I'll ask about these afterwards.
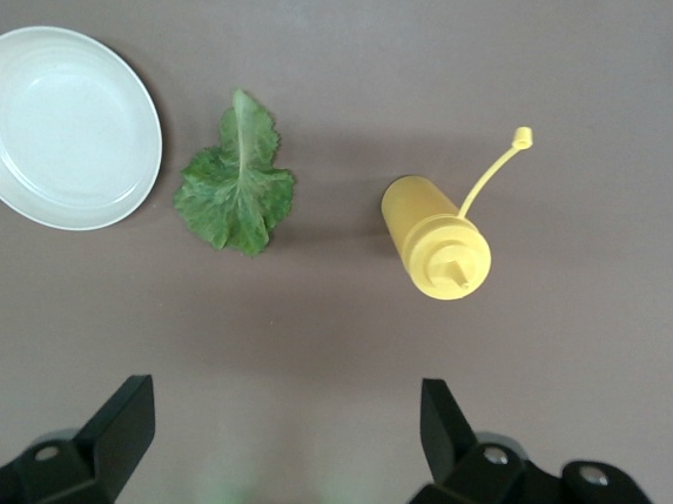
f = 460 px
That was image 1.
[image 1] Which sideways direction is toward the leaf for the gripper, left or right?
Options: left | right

left

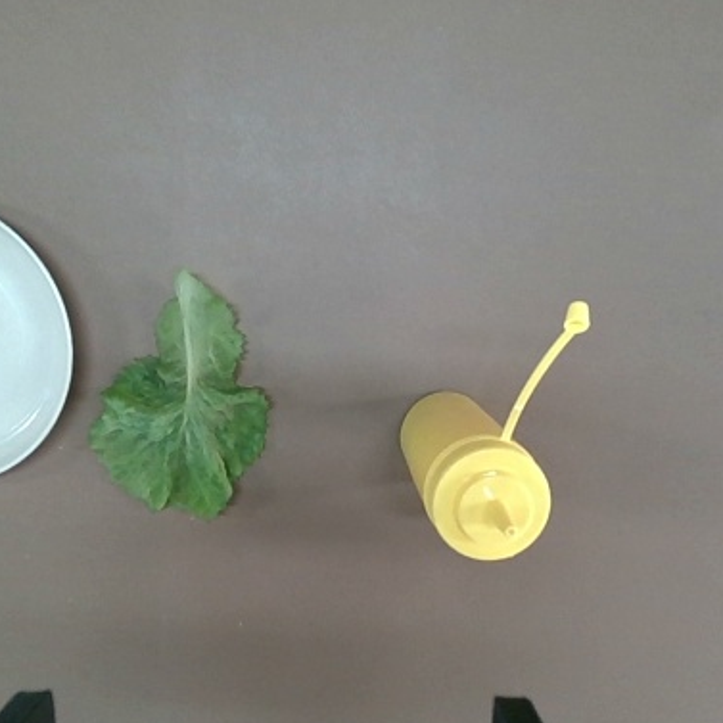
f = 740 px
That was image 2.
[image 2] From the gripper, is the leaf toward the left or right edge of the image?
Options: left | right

left

